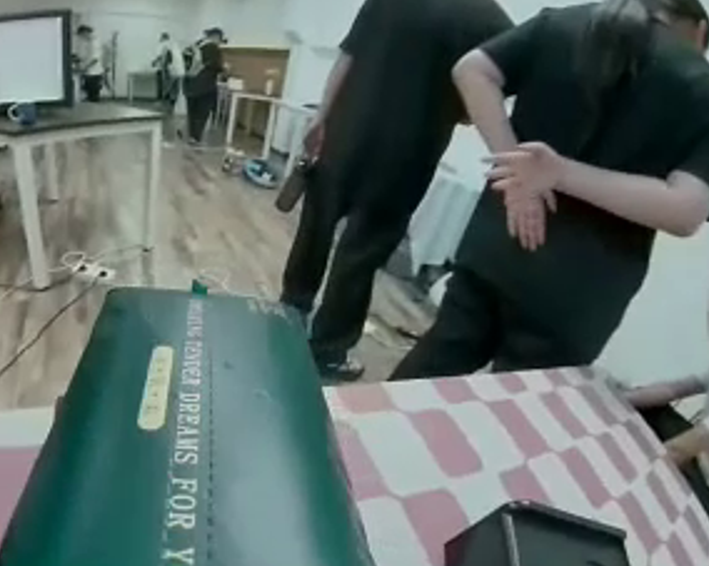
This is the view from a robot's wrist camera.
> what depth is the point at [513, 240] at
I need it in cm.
84.5 cm.
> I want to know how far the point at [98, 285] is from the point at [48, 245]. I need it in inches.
21.5 in.
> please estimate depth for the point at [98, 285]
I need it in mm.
1527 mm.
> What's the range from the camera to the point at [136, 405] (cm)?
8.3 cm.
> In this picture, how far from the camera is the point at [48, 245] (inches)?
65.7 in.
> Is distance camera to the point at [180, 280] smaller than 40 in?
No.
